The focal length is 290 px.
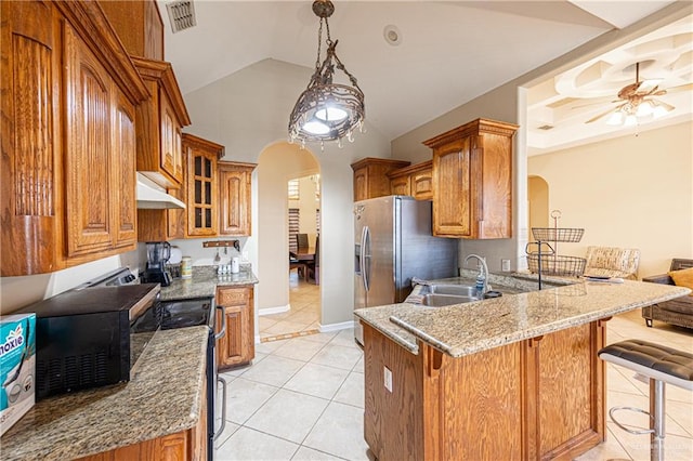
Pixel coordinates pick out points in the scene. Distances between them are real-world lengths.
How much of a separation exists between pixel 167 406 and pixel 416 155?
3.85 meters

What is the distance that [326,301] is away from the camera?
4.17 m

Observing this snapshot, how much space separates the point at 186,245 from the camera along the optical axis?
11.3 ft

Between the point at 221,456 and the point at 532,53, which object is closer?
the point at 221,456

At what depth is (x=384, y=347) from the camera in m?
1.66

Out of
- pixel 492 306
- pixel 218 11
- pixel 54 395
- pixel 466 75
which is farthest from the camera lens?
pixel 466 75

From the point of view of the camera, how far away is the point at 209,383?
1699 millimetres

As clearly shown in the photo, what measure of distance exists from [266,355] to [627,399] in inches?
138

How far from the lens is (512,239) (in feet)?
9.00

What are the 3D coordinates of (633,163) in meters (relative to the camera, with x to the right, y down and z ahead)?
(5.14, -1.19, 5.12)

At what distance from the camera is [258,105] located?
3.75m

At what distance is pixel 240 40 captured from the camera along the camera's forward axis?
3.02 metres

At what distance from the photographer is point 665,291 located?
1.69m

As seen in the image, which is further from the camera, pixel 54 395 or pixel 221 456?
pixel 221 456

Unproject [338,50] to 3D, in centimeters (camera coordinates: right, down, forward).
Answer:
(-9, -210, 333)

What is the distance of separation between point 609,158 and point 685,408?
4.76m

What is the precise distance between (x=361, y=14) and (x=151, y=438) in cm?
343

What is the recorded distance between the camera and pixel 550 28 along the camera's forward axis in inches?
89.6

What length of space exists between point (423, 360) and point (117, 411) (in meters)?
1.16

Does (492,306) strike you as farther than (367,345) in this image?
No

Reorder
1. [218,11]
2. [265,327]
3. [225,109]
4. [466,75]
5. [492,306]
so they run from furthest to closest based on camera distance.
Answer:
[265,327]
[225,109]
[466,75]
[218,11]
[492,306]

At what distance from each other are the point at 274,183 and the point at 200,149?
1.86 m

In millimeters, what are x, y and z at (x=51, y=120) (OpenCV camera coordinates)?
(-794, -296, 771)
